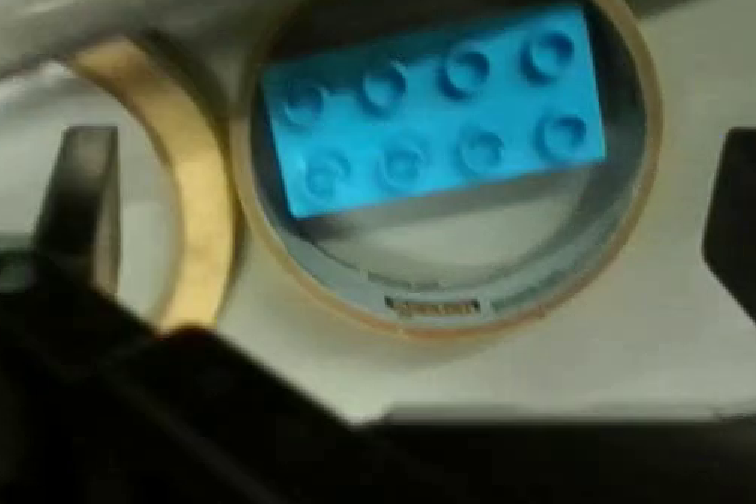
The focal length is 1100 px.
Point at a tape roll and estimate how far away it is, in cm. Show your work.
Pixel: (517, 292)
Opposite edges: (274, 243), (637, 30)
Span in pixels = sqrt((637 - 274)^2 + (243 - 30)^2) = 421 px
Real span ≈ 8.5 cm
Distance from the camera = focal length * real span / span in pixels = 1100 * 8.5 / 421 = 22.2 cm
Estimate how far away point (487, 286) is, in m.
0.24
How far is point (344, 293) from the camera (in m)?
0.23
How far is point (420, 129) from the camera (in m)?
0.22
